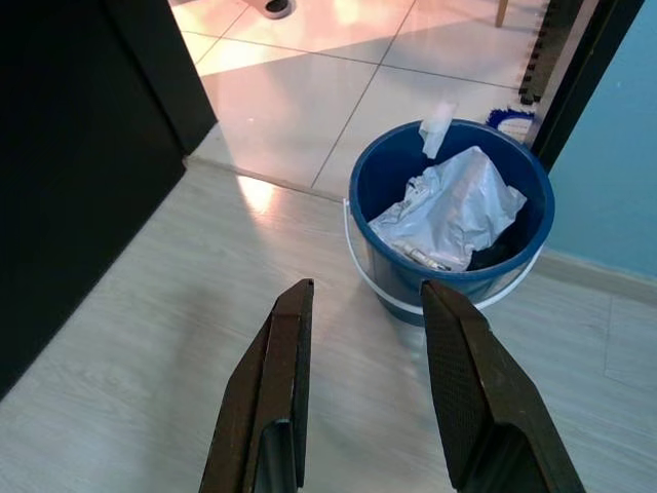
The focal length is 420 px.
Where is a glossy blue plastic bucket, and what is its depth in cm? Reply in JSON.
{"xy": [393, 158], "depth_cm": 68.7}
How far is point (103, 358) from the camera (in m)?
0.828
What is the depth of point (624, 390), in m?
0.695
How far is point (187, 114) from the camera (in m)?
1.019
